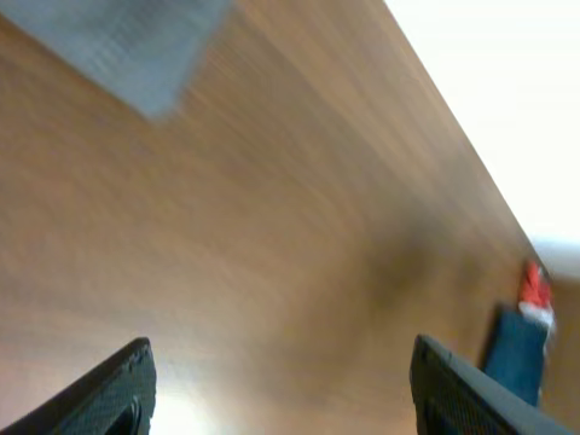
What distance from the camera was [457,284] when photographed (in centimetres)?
61.8

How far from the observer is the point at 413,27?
17.56 inches

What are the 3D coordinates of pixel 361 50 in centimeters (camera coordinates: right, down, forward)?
(7.4, -17.2, 40.3)

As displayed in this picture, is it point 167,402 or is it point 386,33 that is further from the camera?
point 386,33

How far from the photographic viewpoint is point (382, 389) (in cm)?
49.3

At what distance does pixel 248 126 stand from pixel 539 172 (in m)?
0.54

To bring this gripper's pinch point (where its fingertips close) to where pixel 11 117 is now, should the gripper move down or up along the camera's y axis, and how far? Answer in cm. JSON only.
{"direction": "up", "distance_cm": 8.8}

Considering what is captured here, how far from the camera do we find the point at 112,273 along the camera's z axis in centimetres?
25.1

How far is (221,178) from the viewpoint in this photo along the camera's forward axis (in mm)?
302

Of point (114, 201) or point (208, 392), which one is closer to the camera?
point (114, 201)

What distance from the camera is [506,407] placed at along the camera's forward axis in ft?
0.20

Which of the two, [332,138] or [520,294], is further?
[520,294]

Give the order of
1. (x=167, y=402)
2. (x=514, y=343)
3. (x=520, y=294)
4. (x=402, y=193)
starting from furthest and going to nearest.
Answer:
(x=520, y=294) > (x=514, y=343) > (x=402, y=193) > (x=167, y=402)

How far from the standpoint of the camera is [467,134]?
0.60m

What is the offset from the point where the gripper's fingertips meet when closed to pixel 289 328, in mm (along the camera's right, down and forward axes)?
(1, 70, 273)

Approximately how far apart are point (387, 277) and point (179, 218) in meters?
0.29

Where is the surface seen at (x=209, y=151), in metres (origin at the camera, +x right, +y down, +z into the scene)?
(-0.060, -0.049, 0.292)

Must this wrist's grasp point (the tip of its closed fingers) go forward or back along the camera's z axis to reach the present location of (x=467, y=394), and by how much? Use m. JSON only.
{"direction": "back", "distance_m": 0.028}

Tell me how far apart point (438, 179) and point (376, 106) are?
0.17 m

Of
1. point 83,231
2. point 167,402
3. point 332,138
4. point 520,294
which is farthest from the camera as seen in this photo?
point 520,294

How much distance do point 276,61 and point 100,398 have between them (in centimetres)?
30.7

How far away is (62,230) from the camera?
0.23m

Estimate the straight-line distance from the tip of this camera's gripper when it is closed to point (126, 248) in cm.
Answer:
19.2

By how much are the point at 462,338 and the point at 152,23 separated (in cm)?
64.0

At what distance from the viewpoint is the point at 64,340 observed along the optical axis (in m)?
0.23

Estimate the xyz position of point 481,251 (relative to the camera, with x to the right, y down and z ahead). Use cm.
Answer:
(33.0, 5.9, 67.6)

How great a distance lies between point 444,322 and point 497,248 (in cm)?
22.2
